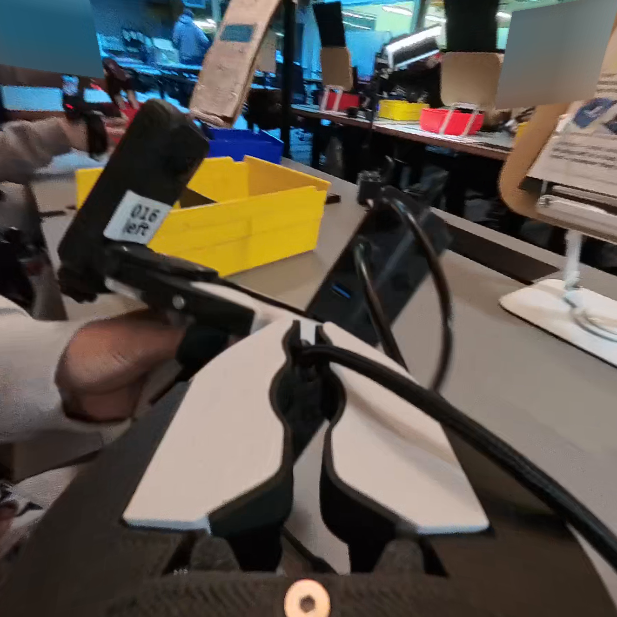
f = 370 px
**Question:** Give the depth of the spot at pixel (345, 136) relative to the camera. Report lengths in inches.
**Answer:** 107.7

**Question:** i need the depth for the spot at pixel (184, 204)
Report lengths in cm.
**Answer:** 61.0

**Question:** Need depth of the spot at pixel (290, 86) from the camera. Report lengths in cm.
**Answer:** 166.2

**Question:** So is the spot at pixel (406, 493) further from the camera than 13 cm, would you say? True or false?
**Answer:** false

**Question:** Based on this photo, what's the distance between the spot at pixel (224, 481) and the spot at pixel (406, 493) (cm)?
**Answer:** 3.4

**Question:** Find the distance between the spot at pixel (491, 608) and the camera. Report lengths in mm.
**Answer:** 47

